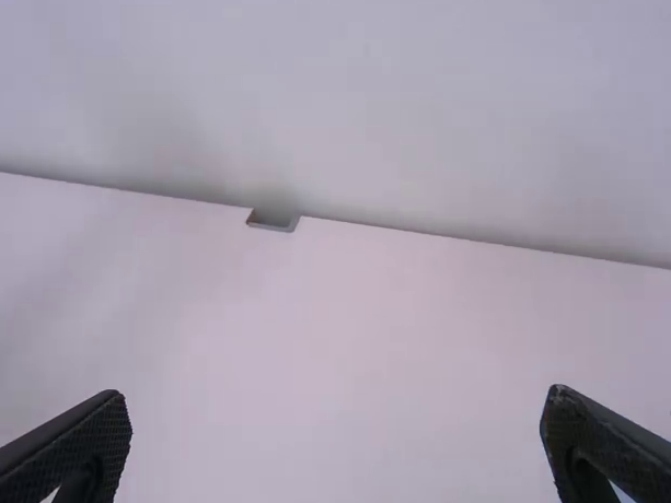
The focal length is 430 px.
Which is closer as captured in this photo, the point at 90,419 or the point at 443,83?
the point at 90,419

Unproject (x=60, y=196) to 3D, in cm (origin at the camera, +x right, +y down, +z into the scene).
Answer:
(-38.7, -7.8, 59.6)

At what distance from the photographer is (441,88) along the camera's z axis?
0.40 m

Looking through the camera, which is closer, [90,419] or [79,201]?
[90,419]

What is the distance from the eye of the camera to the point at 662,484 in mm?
61

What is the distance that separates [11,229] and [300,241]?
1.278ft

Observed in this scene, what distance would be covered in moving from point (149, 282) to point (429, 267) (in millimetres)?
313

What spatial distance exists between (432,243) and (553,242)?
138mm

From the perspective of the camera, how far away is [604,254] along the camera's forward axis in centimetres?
48.2

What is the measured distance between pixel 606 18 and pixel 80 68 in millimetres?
531

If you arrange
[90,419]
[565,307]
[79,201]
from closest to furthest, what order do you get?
[90,419]
[565,307]
[79,201]

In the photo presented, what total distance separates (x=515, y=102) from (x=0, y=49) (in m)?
0.58

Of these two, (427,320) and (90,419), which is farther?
(427,320)

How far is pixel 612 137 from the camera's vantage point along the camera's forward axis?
387mm

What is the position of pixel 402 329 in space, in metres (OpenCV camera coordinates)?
(0.065, 0.076, 0.419)

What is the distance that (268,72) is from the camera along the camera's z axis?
17.06 inches

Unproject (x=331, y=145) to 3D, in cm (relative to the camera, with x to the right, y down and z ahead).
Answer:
(-0.5, -11.7, 47.9)

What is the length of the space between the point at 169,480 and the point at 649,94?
50.3 centimetres

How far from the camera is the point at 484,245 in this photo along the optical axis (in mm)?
486

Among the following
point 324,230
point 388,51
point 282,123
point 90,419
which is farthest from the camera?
point 324,230

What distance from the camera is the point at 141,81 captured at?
48.4 centimetres

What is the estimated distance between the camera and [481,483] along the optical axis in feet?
1.06

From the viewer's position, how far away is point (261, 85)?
0.45m
